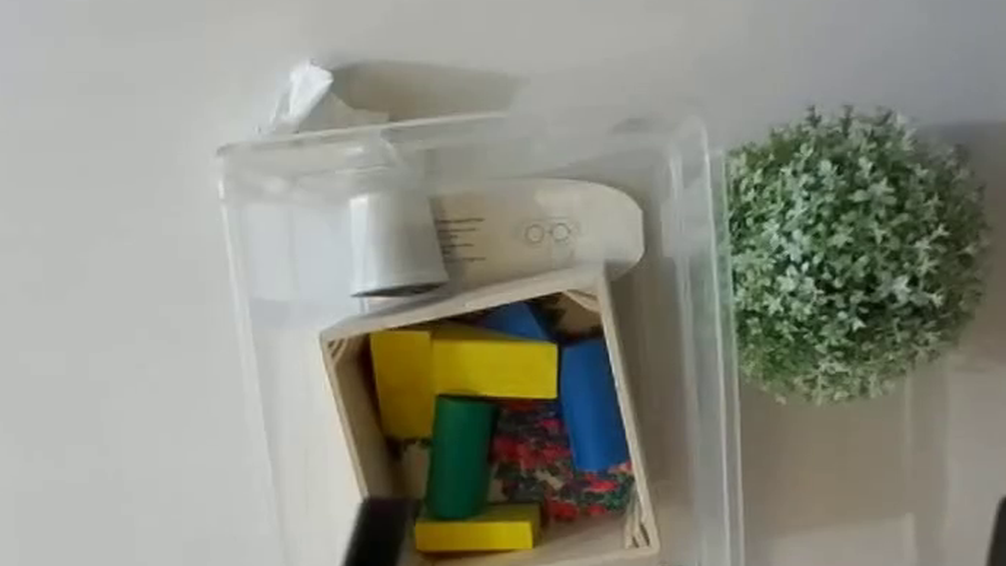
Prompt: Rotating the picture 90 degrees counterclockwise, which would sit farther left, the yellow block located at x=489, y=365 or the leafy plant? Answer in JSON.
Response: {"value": "the leafy plant"}

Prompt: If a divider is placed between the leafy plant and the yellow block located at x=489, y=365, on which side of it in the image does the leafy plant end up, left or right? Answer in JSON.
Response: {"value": "right"}

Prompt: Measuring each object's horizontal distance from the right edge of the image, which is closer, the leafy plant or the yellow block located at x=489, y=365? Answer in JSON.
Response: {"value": "the leafy plant"}

